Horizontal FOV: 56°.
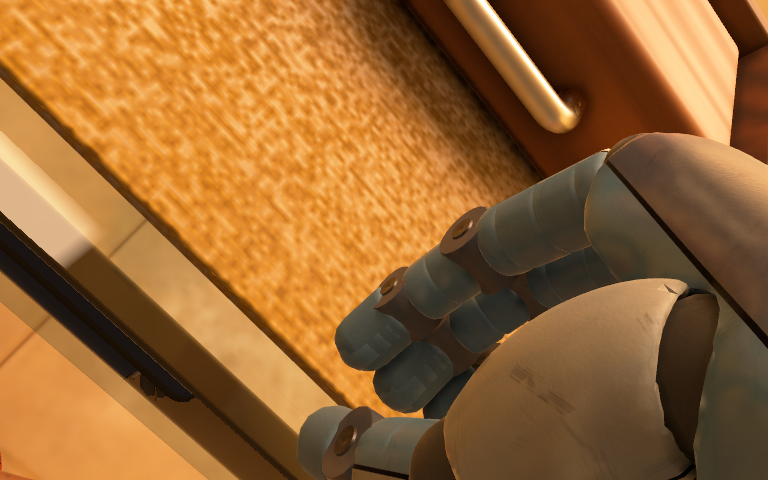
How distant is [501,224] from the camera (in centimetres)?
13.6

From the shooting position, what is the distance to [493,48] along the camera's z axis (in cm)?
33.8

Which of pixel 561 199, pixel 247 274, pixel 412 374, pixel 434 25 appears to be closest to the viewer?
pixel 561 199

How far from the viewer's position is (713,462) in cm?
6.8

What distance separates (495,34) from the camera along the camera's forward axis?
335mm

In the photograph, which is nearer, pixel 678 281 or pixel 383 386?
pixel 678 281

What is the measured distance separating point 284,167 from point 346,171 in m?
0.033

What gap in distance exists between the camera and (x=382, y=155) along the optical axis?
329 mm

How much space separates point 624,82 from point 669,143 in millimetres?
272

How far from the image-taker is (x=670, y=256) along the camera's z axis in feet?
0.287

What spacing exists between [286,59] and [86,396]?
813 mm

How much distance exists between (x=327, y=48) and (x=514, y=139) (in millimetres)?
130

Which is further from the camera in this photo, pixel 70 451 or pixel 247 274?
pixel 70 451

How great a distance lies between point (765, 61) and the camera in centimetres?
45.8

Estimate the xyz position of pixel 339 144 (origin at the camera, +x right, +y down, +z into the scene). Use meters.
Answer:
(-0.019, -0.042, 0.312)

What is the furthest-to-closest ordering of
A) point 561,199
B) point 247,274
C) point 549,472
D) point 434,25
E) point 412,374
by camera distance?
point 434,25 > point 247,274 > point 412,374 > point 561,199 > point 549,472

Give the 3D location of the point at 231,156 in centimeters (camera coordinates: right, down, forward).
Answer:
(-5.7, -3.1, 27.0)

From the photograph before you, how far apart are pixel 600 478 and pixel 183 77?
0.750 feet

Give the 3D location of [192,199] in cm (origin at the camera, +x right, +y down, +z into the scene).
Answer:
(-6.7, -1.4, 25.1)

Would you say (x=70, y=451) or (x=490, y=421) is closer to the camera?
(x=490, y=421)

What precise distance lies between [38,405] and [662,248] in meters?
0.993

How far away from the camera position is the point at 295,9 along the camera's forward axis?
322mm

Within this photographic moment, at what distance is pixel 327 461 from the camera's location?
0.127 metres
